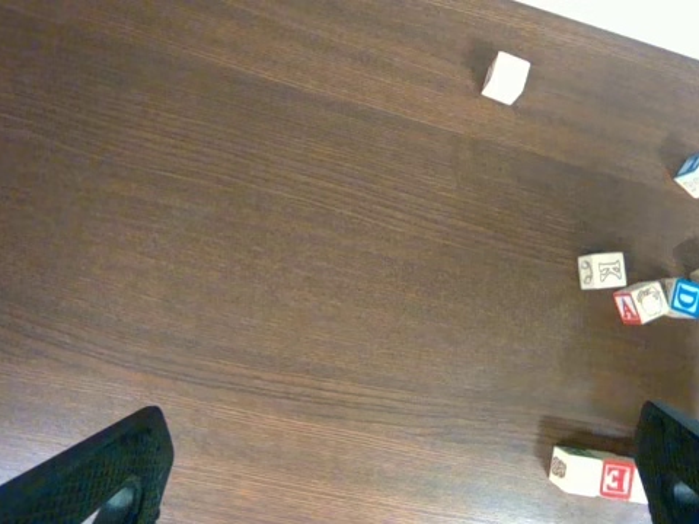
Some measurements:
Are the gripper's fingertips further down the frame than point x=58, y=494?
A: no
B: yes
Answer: A
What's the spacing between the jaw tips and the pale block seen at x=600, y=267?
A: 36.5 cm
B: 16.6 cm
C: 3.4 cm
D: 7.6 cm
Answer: A
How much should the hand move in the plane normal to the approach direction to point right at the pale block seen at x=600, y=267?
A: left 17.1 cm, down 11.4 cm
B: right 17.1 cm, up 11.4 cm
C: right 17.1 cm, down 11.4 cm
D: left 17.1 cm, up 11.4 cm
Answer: C
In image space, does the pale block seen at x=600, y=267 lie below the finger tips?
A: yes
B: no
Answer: B
